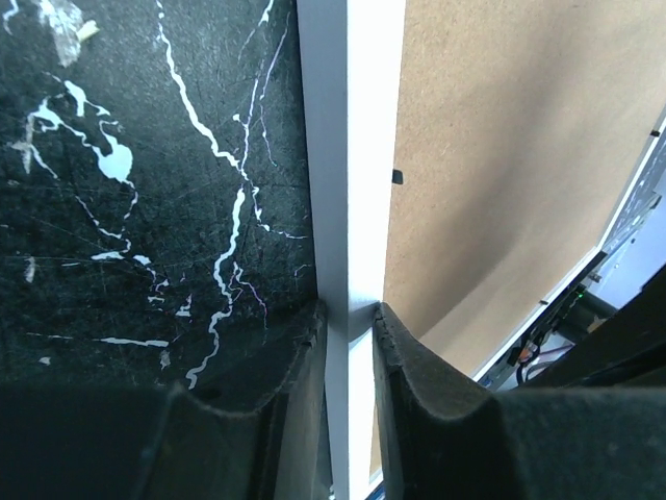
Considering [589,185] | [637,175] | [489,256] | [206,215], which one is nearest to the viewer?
[206,215]

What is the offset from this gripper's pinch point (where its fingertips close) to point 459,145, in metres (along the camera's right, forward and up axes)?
(0.040, 0.005, 0.055)

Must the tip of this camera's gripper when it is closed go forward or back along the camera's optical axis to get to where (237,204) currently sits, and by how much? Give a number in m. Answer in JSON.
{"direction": "back", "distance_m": 0.045}

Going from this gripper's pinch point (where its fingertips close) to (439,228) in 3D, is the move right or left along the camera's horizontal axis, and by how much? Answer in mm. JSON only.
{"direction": "right", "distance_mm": 39}

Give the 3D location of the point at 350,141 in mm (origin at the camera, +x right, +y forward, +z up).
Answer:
(4, 99, 24)

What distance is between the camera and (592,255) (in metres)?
0.501

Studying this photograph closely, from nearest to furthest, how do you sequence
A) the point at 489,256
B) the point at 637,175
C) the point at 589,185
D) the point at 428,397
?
1. the point at 428,397
2. the point at 489,256
3. the point at 589,185
4. the point at 637,175

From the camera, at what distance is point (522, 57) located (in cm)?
15.3

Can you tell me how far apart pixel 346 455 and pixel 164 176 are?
170mm

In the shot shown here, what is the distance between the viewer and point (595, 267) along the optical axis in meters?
0.534

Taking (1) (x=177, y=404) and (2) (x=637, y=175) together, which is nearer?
(1) (x=177, y=404)

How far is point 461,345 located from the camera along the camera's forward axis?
0.295m

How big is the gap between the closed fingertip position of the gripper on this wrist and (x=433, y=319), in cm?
9.4

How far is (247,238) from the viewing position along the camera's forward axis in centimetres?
11.1

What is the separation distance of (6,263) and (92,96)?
0.031 meters

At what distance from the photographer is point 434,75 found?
0.407 feet

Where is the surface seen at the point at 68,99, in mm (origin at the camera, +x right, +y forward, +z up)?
(-40, 70, 23)

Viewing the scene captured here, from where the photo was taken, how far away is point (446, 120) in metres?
0.141

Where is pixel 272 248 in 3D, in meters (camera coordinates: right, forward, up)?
(-0.016, 0.120, 0.000)

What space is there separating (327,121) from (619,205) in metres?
0.458

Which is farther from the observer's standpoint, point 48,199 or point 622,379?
point 622,379

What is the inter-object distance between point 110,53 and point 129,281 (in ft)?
0.146

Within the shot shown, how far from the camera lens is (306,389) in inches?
3.88

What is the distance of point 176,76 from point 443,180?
0.345 feet

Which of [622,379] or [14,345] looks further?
[622,379]

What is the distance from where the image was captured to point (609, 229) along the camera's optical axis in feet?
1.565

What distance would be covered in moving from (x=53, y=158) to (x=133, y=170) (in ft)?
0.043
